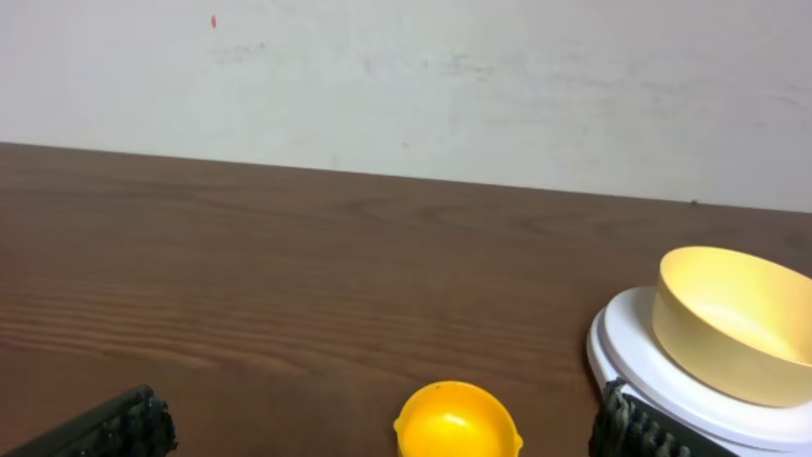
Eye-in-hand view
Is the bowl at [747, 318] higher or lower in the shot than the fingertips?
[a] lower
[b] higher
b
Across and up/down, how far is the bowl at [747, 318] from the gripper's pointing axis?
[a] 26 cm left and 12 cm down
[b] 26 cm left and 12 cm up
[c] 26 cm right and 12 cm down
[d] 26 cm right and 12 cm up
c
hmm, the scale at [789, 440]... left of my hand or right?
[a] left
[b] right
b
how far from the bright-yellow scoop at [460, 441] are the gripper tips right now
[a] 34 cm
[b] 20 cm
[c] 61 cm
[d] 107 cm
b
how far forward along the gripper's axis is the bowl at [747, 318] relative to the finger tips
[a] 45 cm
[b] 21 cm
b
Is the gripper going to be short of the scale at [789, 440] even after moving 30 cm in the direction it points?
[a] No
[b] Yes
a
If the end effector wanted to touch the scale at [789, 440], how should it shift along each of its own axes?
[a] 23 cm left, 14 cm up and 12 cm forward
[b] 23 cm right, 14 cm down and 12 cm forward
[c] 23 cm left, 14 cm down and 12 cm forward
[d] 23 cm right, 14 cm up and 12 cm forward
b
